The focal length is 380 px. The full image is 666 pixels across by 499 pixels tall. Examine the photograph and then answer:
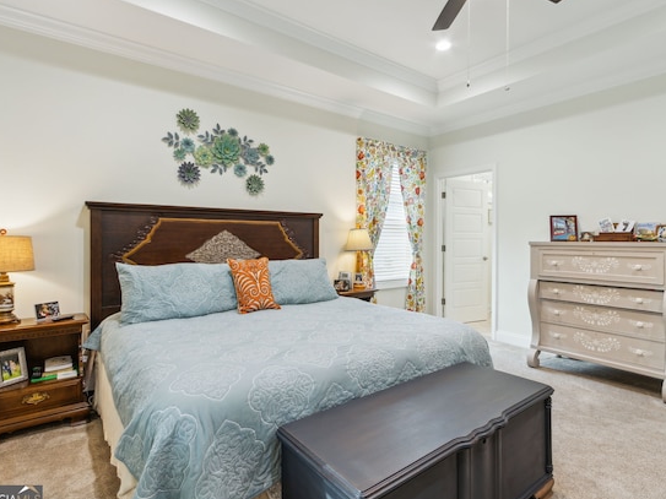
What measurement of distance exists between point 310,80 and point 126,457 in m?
3.28

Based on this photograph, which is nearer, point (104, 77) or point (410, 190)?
point (104, 77)

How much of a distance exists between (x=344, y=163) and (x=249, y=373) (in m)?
3.20

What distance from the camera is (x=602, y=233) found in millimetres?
3162

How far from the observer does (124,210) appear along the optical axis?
121 inches

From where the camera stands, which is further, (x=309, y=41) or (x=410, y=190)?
(x=410, y=190)

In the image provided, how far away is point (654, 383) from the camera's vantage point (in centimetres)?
301

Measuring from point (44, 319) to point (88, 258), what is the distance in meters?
0.54

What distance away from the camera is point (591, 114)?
3.48 m

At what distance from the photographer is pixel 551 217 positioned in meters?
3.73

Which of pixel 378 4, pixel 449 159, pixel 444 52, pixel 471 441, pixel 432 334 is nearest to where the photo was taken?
pixel 471 441

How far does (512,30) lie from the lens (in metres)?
3.14

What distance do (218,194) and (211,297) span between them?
3.76 ft

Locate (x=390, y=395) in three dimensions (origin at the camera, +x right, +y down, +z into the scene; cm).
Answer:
(26, 65, 166)

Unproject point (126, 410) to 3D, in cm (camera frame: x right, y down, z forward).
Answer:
(-85, 67, 163)

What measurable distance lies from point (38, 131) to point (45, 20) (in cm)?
77

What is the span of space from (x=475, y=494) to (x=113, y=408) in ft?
5.90

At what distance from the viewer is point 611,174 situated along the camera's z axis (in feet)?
11.0

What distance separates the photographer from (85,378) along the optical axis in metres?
2.90

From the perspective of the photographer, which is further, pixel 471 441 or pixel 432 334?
pixel 432 334

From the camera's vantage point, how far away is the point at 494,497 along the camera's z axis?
1447 millimetres

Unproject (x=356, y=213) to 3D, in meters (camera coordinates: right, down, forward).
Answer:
(0.29, -0.42, 4.44)

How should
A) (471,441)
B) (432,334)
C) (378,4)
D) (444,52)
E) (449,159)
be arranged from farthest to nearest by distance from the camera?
(449,159) → (444,52) → (378,4) → (432,334) → (471,441)
